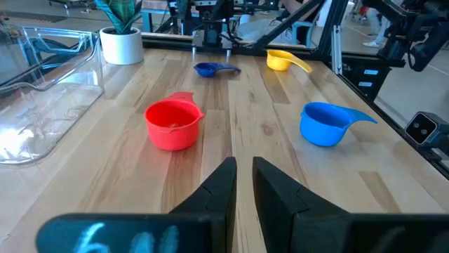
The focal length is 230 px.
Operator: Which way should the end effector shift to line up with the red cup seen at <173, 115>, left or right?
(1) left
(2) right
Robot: (1)
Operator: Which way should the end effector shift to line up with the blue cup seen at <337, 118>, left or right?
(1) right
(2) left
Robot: (1)
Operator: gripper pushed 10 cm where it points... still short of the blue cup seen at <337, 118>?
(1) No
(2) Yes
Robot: (2)
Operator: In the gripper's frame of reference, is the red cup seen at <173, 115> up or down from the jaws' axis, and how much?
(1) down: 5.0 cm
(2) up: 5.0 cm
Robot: (1)
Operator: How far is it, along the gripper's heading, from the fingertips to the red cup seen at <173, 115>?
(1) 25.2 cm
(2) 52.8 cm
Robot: (1)
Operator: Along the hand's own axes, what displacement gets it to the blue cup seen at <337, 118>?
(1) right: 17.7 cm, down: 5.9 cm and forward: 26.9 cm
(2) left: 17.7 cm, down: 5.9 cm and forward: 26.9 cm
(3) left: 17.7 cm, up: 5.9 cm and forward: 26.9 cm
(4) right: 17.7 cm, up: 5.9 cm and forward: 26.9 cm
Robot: (1)
